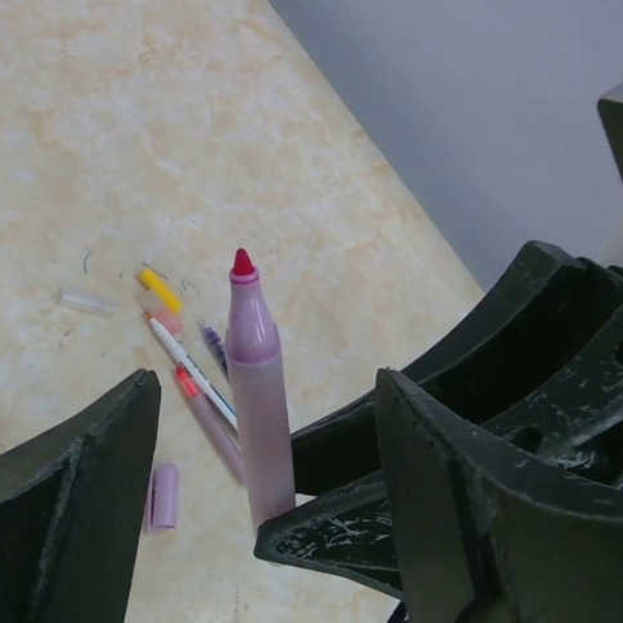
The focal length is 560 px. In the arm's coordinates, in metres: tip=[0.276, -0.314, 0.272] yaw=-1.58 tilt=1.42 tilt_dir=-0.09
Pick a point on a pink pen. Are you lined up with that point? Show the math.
Pink pen: pixel (255, 357)
Spot straight below the gripper: (266, 384)
Error right in the picture ≈ -0.009 m
Error up in the picture ≈ 0.001 m
Picture right, in the arm's axes = (cos(yaw), sin(yaw)) = (cos(-1.58), sin(-1.58)) = (-0.009, -1.000)
Picture up, in the arm's axes = (-sin(yaw), cos(yaw)) = (1.000, -0.009)
Move = error right × picture right + error up × picture up = -0.009 × (-0.009, -1.000) + 0.001 × (1.000, -0.009) = (0.001, 0.009) m
Goal = tip + move = (0.276, -0.314) + (0.001, 0.009) = (0.277, -0.305) m
Length of the move = √(0.001² + 0.009²) = 0.009 m
Lined up (within 0.02 m)? 0.009 < 0.02, so yes
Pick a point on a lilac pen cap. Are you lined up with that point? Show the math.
Lilac pen cap: pixel (166, 474)
Spot straight below the gripper: (266, 384)
Error right in the picture ≈ 0.060 m, ignoring height (the point only appears left of the landing spot because of the viewpoint)
Error up in the picture ≈ 0.041 m, ignoring height (the point only appears below the landing spot because of the viewpoint)
Picture right, in the arm's axes = (cos(yaw), sin(yaw)) = (cos(-1.58), sin(-1.58)) = (-0.009, -1.000)
Picture up, in the arm's axes = (-sin(yaw), cos(yaw)) = (1.000, -0.009)
Move = error right × picture right + error up × picture up = 0.060 × (-0.009, -1.000) + 0.041 × (1.000, -0.009) = (0.040, -0.060) m
Goal = tip + move = (0.276, -0.314) + (0.040, -0.060) = (0.316, -0.374) m
Length of the move = √(0.040² + (-0.060)²) = 0.072 m
Lined up (within 0.02 m)? 0.072 ≥ 0.02, so no
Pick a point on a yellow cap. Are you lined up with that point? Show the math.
Yellow cap: pixel (152, 279)
Spot straight below the gripper: (266, 384)
Error right in the picture ≈ 0.029 m, ignoring height (the point only appears left of the landing spot because of the viewpoint)
Error up in the picture ≈ 0.185 m
Picture right, in the arm's axes = (cos(yaw), sin(yaw)) = (cos(-1.58), sin(-1.58)) = (-0.009, -1.000)
Picture up, in the arm's axes = (-sin(yaw), cos(yaw)) = (1.000, -0.009)
Move = error right × picture right + error up × picture up = 0.029 × (-0.009, -1.000) + 0.185 × (1.000, -0.009) = (0.185, -0.031) m
Goal = tip + move = (0.276, -0.314) + (0.185, -0.031) = (0.461, -0.345) m
Length of the move = √(0.185² + (-0.031)²) = 0.188 m
Lined up (within 0.02 m)? 0.188 ≥ 0.02, so no
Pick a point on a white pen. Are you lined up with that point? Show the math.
White pen: pixel (178, 353)
Spot straight below the gripper: (266, 384)
Error right in the picture ≈ 0.058 m, ignoring height (the point only appears left of the landing spot because of the viewpoint)
Error up in the picture ≈ 0.130 m
Picture right, in the arm's axes = (cos(yaw), sin(yaw)) = (cos(-1.58), sin(-1.58)) = (-0.009, -1.000)
Picture up, in the arm's axes = (-sin(yaw), cos(yaw)) = (1.000, -0.009)
Move = error right × picture right + error up × picture up = 0.058 × (-0.009, -1.000) + 0.130 × (1.000, -0.009) = (0.129, -0.059) m
Goal = tip + move = (0.276, -0.314) + (0.129, -0.059) = (0.405, -0.373) m
Length of the move = √(0.129² + (-0.059)²) = 0.142 m
Lined up (within 0.02 m)? 0.142 ≥ 0.02, so no
